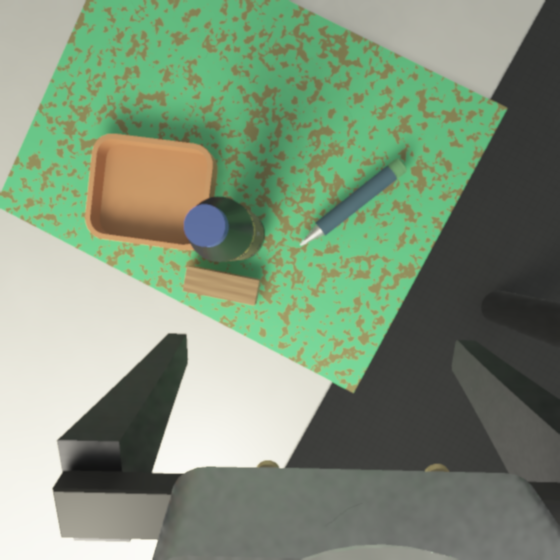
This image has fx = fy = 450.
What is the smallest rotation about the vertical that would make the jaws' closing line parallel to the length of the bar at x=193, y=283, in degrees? roughly 10°
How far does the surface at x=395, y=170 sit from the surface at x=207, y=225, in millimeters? roughly 224 mm
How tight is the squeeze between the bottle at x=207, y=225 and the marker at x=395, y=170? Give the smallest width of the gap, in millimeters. roughly 38 mm
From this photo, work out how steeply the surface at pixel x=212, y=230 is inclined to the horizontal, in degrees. roughly 0°
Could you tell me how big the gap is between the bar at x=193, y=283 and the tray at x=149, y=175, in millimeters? roughly 17 mm
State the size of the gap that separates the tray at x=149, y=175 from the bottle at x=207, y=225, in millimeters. roughly 6 mm
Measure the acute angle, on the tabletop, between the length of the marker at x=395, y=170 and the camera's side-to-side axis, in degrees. roughly 38°
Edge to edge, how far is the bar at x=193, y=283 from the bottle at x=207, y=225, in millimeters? roughly 16 mm
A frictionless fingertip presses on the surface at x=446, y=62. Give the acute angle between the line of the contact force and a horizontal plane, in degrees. roughly 90°
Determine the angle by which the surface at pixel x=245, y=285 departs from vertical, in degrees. roughly 90°
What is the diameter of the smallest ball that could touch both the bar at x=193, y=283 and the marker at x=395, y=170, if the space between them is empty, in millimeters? roughly 56 mm
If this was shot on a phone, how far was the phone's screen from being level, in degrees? roughly 5°
